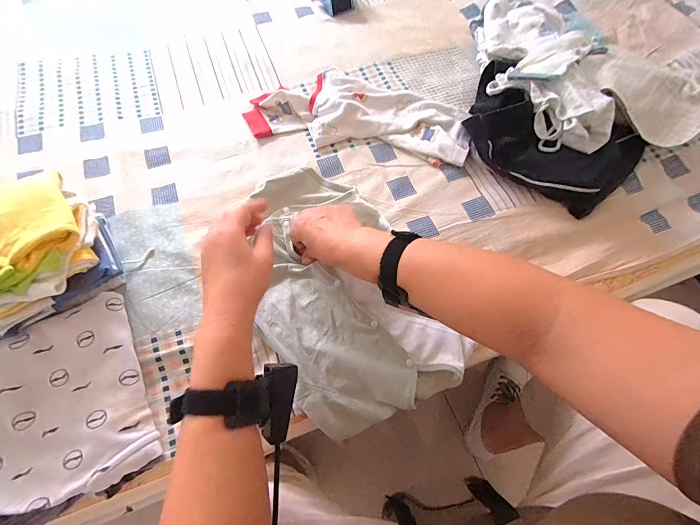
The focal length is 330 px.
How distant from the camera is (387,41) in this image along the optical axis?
0.650 m

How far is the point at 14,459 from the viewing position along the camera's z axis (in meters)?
0.333

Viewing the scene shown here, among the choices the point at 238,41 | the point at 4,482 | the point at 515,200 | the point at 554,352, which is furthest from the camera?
the point at 238,41

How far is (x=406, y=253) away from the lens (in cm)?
31.6

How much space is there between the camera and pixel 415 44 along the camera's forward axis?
0.657 metres

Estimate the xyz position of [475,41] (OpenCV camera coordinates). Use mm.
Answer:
(244, -430, 649)

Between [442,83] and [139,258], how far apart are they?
1.896 ft

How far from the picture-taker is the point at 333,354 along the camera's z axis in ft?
1.336

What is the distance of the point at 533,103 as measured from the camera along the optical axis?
49.6 centimetres

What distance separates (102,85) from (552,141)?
2.432ft

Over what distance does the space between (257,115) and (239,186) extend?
138mm

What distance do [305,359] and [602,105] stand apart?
0.521 m

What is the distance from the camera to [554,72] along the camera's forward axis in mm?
486

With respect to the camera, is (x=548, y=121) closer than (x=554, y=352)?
No

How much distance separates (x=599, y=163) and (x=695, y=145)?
0.199 metres

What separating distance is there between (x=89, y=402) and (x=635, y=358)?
47.7 centimetres

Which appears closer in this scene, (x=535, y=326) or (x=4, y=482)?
(x=535, y=326)

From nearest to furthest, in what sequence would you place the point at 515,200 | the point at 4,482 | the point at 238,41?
the point at 4,482 < the point at 515,200 < the point at 238,41

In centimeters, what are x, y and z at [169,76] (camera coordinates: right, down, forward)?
(-32.5, -33.4, 59.9)

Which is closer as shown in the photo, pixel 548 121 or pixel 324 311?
pixel 324 311

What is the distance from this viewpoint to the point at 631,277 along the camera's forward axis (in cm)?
47.1

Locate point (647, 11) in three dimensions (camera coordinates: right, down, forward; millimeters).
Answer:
(596, -504, 671)

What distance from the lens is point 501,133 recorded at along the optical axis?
1.684 feet
